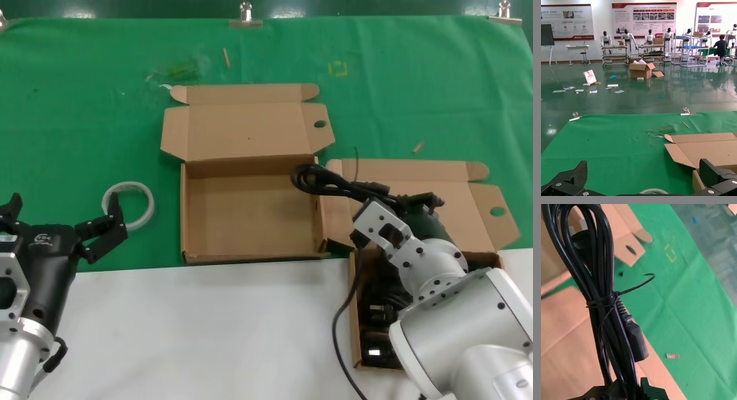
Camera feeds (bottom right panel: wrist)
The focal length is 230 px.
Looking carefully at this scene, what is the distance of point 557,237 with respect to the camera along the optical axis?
12.6 centimetres

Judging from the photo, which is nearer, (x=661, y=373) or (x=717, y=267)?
(x=661, y=373)

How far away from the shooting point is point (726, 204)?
4.269 m

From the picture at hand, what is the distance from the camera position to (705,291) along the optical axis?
59.8cm

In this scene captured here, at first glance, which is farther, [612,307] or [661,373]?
[661,373]

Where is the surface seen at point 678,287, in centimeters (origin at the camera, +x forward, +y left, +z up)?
(51.0, -8.5, 3.3)

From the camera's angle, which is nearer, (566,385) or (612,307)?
(612,307)

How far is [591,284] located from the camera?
13.5 cm

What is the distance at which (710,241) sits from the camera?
128.40 inches

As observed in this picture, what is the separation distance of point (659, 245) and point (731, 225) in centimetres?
419.3

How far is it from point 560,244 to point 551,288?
12.2 cm

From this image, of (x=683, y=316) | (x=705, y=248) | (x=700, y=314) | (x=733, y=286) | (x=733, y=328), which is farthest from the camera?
(x=733, y=286)

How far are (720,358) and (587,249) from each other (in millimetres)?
474

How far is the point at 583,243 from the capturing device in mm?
141

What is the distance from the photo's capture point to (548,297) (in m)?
0.249

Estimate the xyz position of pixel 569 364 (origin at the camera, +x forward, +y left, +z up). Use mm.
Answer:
(228, 72, -64)

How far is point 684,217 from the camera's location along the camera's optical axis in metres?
2.910

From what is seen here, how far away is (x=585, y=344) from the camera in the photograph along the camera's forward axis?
26.2 centimetres

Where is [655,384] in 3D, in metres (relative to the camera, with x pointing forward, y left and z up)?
(0.352, -0.025, -0.127)

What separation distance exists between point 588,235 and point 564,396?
0.148 metres

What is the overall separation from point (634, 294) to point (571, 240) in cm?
26.8

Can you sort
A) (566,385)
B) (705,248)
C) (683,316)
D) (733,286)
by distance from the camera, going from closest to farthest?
(566,385), (683,316), (705,248), (733,286)

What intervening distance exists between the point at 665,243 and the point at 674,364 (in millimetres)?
285
